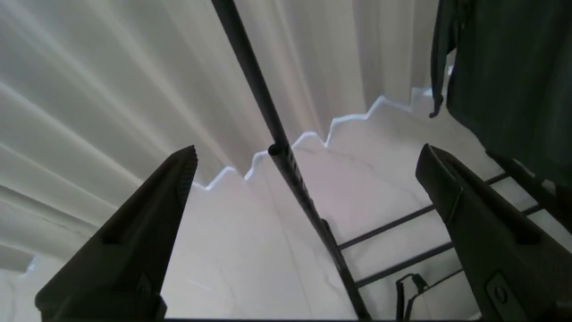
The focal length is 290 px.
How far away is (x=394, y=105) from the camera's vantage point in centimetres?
135.9

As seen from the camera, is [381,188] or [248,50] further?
[381,188]

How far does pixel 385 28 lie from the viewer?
106.2 centimetres

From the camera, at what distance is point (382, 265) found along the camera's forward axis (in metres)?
1.002

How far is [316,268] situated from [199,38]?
2.898 feet

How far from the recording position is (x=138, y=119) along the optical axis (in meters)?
1.028

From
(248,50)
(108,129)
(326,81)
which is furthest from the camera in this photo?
(326,81)

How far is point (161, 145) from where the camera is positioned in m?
1.147

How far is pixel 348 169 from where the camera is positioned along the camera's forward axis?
4.102 ft

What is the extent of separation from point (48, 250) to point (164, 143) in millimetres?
777

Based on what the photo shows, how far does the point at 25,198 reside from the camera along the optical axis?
1.109 metres

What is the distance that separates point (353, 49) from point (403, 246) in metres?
0.739

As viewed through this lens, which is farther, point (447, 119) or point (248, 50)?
point (447, 119)

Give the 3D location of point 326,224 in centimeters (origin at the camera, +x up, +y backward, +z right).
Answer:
(-23.7, -113.1, 16.7)

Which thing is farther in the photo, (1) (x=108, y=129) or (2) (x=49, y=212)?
(2) (x=49, y=212)

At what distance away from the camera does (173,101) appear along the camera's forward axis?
40.30 inches

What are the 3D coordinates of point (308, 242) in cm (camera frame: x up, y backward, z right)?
(-30.8, -112.2, 9.6)

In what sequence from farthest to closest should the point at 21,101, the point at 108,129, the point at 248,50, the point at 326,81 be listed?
the point at 326,81
the point at 108,129
the point at 21,101
the point at 248,50

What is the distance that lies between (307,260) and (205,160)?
24.23 inches

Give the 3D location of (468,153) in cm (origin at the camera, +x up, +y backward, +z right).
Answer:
(3.9, -113.2, 72.9)

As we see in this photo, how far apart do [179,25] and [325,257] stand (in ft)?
3.020

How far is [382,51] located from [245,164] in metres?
0.765

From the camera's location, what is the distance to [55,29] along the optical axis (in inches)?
29.18
